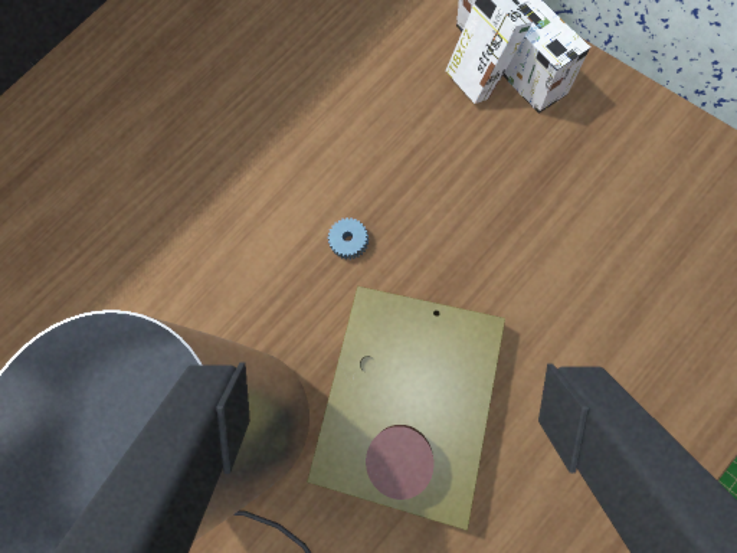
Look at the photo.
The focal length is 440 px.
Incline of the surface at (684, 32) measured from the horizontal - 90 deg
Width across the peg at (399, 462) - 4.6 centimeters
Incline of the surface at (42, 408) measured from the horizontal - 90 deg
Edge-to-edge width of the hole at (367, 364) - 1.3 centimeters
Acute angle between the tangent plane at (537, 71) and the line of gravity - 0 deg
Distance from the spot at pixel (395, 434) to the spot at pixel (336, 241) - 16.5 centimeters
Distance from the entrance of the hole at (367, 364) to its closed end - 0.5 centimeters
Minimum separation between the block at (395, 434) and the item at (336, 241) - 3.0 centimeters
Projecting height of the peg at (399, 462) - 2.2 centimeters
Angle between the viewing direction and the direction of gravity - 16 deg
